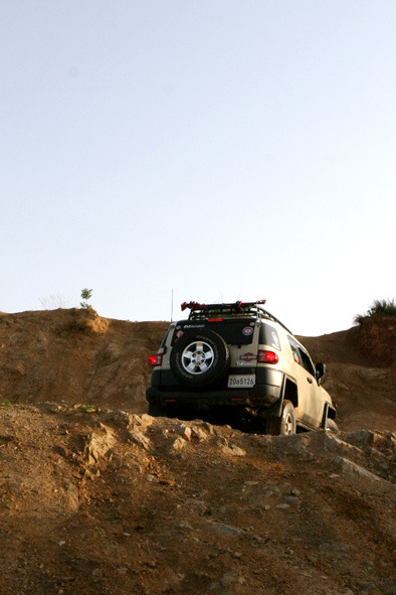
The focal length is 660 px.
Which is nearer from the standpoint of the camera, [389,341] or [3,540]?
[3,540]

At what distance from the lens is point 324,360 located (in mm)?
22912

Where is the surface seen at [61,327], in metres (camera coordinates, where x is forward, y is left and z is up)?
(22.60, 4.62, -1.04)

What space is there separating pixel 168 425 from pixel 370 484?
2347 mm

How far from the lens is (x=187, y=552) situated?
16.2 ft

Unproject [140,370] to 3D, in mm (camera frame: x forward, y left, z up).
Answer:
(20296, 1762, -2253)

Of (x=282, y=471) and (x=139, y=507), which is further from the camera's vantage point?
(x=282, y=471)

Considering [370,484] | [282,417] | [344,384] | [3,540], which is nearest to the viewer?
[3,540]

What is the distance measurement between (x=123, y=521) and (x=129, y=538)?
34cm

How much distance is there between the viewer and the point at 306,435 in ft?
26.9

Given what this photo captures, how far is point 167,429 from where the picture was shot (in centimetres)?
760

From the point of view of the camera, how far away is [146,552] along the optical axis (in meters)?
4.87

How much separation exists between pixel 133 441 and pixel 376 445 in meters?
3.34

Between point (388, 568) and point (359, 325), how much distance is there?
2011 centimetres

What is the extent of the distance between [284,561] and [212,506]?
1025 mm

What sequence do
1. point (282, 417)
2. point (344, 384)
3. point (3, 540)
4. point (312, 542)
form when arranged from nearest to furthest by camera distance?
point (3, 540)
point (312, 542)
point (282, 417)
point (344, 384)

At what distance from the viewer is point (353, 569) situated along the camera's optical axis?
5.25 metres

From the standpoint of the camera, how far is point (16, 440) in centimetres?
630

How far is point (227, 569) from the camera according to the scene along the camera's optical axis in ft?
15.5

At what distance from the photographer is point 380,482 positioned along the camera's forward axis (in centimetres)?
707

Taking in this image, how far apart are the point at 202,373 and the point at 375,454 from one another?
8.00ft

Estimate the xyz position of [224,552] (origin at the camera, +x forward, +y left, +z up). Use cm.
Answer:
(499, -20, -191)

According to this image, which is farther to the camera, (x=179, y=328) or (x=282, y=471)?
(x=179, y=328)
